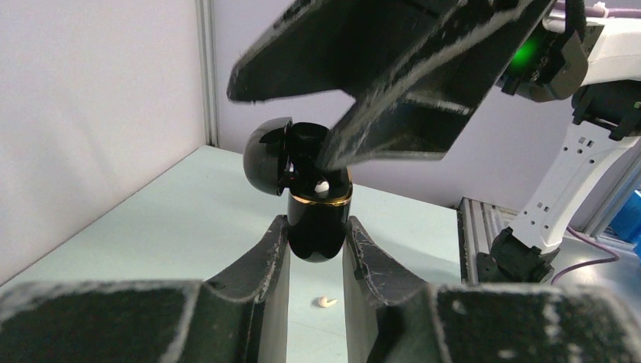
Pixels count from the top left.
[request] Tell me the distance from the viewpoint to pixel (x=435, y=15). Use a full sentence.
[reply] Pixel (x=435, y=15) is at a depth of 0.144 metres.
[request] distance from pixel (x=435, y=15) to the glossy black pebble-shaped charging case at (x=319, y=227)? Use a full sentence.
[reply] Pixel (x=435, y=15) and the glossy black pebble-shaped charging case at (x=319, y=227) are 0.105 metres apart.
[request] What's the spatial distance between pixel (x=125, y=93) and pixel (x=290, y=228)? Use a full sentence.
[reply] The Euclidean distance from pixel (x=125, y=93) to pixel (x=290, y=228) measures 0.680 metres.
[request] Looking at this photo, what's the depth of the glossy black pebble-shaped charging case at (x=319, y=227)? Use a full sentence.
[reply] The camera's distance to the glossy black pebble-shaped charging case at (x=319, y=227) comes out to 0.119 metres.
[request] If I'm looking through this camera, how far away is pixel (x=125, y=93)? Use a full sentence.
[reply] Relative to the camera, pixel (x=125, y=93) sits at a depth of 0.659 metres.
